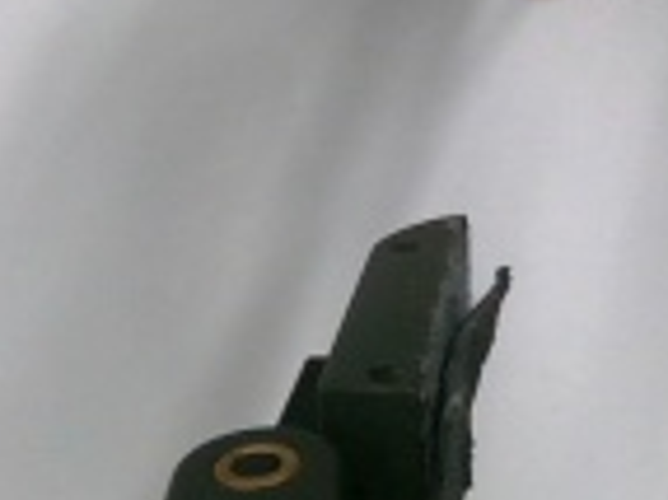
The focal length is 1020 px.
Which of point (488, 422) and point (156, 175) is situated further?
point (156, 175)

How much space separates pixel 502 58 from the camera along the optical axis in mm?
248

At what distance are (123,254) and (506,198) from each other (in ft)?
0.29

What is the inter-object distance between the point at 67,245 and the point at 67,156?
0.072ft

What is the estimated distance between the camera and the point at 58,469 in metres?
0.23

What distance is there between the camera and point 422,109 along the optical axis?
0.805ft

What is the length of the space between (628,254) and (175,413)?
0.347 feet

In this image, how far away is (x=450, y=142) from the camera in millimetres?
242

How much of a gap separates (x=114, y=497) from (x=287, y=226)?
0.07 meters

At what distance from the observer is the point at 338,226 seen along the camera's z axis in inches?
9.33

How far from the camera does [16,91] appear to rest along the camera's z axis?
256 millimetres

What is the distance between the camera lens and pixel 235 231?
23.9cm

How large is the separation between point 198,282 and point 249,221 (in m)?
0.02

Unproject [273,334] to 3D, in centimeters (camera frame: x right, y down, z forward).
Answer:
(-1.2, 1.8, 23.0)

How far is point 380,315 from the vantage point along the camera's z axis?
0.09 meters

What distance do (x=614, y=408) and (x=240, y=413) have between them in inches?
3.17

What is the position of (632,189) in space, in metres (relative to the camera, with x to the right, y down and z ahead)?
(0.071, -0.014, 0.233)

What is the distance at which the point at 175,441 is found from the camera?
22.4cm

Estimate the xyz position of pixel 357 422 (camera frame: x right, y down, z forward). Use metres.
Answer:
(0.002, 0.013, 0.076)
